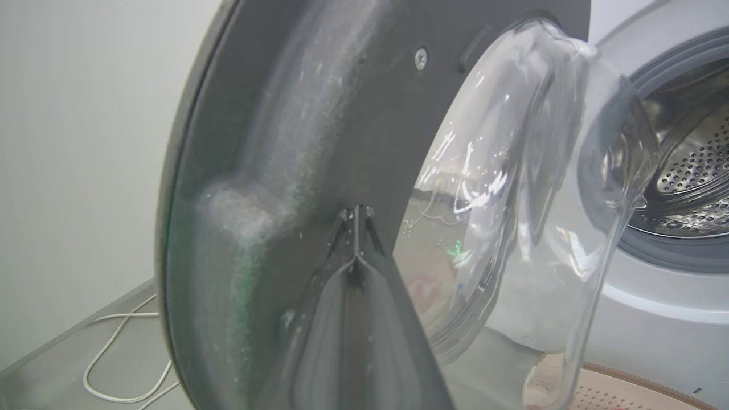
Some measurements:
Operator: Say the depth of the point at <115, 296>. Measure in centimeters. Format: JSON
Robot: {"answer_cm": 78.3}
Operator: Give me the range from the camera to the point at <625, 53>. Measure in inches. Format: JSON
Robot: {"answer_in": 13.5}
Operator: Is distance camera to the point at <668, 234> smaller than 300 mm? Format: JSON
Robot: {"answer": false}
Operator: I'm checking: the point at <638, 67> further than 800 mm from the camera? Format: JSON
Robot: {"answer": false}
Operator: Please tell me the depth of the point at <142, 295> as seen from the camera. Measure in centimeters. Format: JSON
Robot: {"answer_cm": 83.8}
